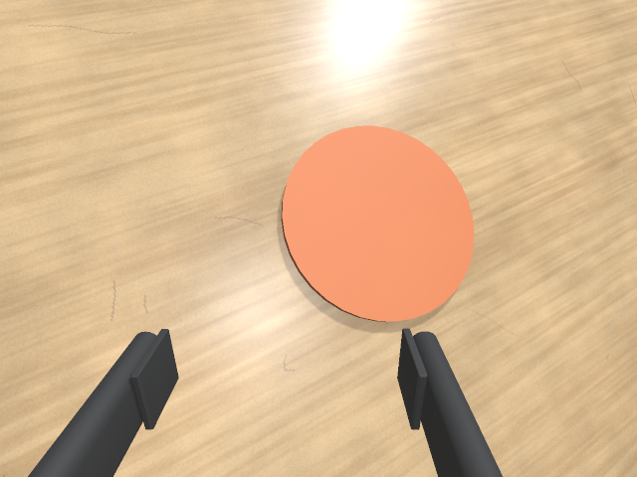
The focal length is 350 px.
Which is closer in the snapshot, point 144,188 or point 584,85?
point 144,188

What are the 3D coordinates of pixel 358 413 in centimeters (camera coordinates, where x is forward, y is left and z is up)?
(14.9, -1.7, -7.5)

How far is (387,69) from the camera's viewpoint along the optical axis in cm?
20.0

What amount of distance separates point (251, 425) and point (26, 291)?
0.10 m

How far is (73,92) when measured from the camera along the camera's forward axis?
0.509 feet

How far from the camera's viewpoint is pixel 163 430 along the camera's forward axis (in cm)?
13.1

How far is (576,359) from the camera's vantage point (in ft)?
0.59

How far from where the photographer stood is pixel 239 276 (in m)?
0.15

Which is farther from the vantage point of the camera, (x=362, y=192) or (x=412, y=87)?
(x=412, y=87)

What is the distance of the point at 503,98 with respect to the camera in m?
0.21

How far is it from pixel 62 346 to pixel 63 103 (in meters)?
0.10

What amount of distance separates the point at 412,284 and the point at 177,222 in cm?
11.1

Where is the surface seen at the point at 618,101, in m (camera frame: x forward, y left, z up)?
(0.238, -0.207, 0.094)

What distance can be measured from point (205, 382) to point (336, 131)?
0.13m

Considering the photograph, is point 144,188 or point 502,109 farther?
point 502,109

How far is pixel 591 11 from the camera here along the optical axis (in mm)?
257

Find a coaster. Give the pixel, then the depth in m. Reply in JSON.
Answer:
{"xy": [377, 224], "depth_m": 0.169}

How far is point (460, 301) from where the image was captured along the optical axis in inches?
6.81
